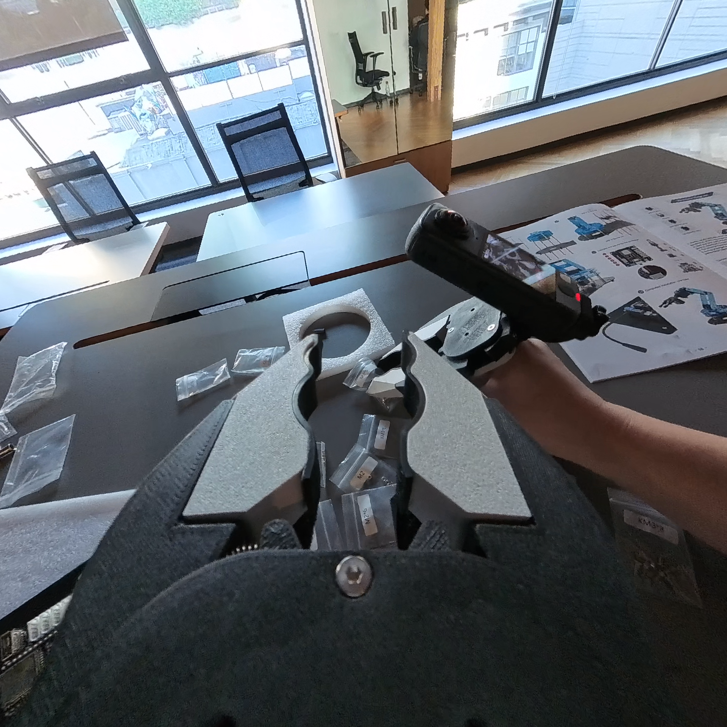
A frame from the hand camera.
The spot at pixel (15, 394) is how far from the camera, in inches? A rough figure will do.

About 16 in.

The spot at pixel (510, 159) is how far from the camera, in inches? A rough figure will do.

About 123 in.

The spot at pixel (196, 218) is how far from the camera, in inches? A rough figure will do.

About 115 in.

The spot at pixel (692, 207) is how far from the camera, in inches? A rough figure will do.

About 17 in.

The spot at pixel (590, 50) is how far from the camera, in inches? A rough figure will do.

About 113 in.

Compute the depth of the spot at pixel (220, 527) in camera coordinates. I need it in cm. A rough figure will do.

About 6 cm.

